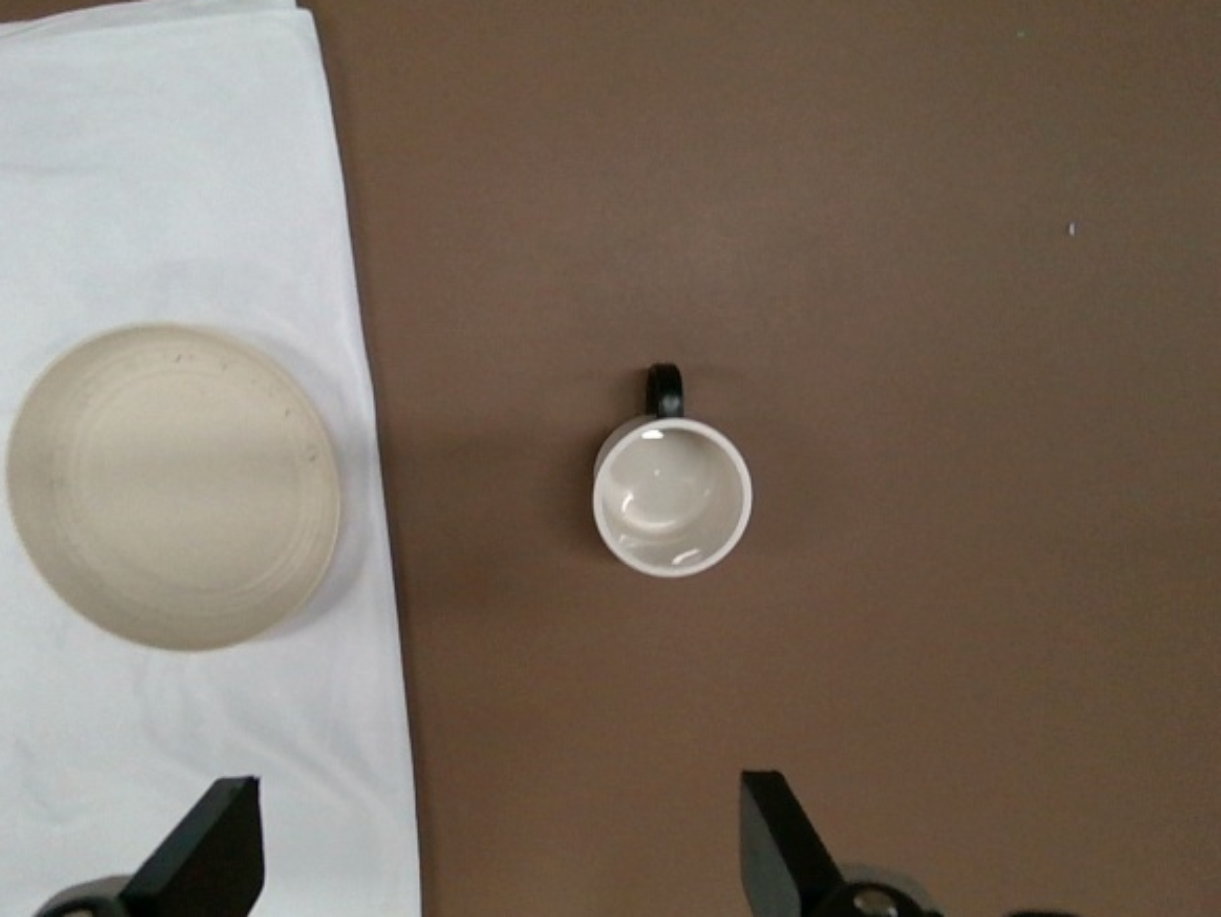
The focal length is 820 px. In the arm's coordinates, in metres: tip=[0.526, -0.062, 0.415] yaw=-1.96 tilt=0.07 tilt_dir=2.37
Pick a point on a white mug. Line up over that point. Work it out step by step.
White mug: pixel (672, 498)
Going straight down, the gripper lands at: (550, 468)
Gap right in the image ~ 0.085 m
Gap up in the image ~ -0.020 m
Image right, in the arm's axes = (cos(yaw), sin(yaw)) = (cos(-1.96), sin(-1.96)) = (-0.379, -0.925)
Image up, in the arm's axes = (-sin(yaw), cos(yaw)) = (0.925, -0.379)
Move = gap right * image right + gap up * image up = 0.085 * (-0.379, -0.925) + (-0.020) * (0.925, -0.379) = (-0.051, -0.071) m
Goal = tip + move = (0.526, -0.062) + (-0.051, -0.071) = (0.475, -0.133) m
Distance to move = sqrt((-0.051)**2 + (-0.071)**2) = 0.087 m
Lined up before the move (within 0.02 m)? 0.087 >= 0.02, so no
